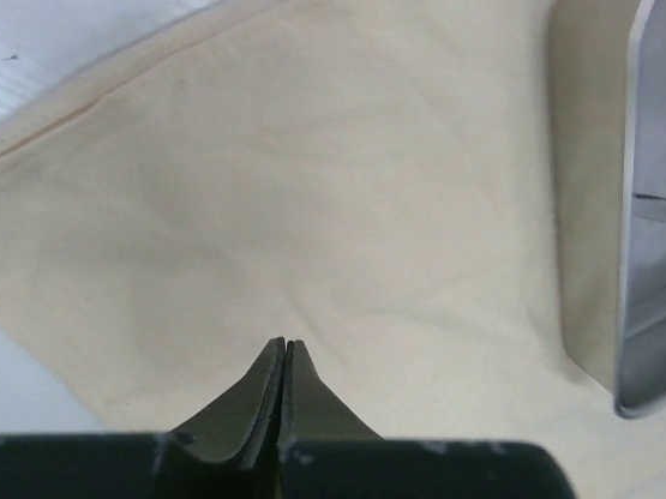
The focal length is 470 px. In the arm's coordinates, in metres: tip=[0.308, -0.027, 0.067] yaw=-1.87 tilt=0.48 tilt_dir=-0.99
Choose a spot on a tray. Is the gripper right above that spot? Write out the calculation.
Tray: pixel (652, 228)
Where the gripper would land: (256, 276)
Offset right in the picture ~ 0.212 m
Offset up in the picture ~ -0.004 m
Picture right, in the arm's axes = (cos(yaw), sin(yaw)) = (cos(-1.87), sin(-1.87)) = (-0.295, -0.956)
Picture up, in the arm's axes = (-sin(yaw), cos(yaw)) = (0.956, -0.295)
Move = offset right * picture right + offset up * picture up = 0.212 * (-0.295, -0.956) + (-0.004) * (0.956, -0.295) = (-0.066, -0.201) m
Goal = tip + move = (0.308, -0.027) + (-0.066, -0.201) = (0.242, -0.228) m
Distance to move = sqrt((-0.066)**2 + (-0.201)**2) = 0.212 m
Lined up (within 0.02 m)? 0.212 >= 0.02, so no
